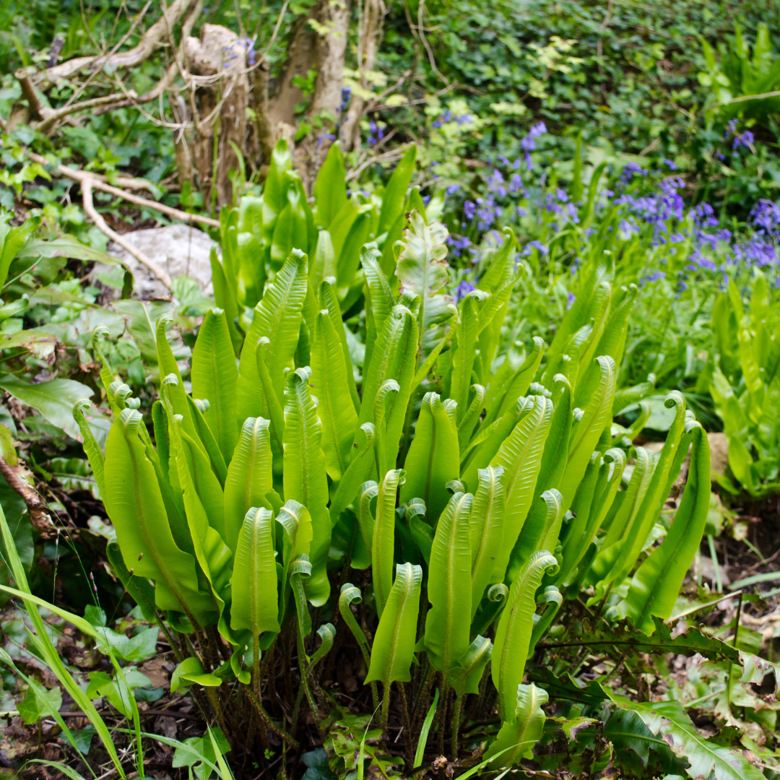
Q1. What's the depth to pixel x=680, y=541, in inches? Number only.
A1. 43.4

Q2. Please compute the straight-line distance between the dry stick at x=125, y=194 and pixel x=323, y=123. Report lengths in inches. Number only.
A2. 22.2

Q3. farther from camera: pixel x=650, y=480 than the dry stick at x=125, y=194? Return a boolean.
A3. False

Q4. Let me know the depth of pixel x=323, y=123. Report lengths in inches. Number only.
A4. 88.6

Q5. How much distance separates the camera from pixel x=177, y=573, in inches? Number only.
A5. 41.3

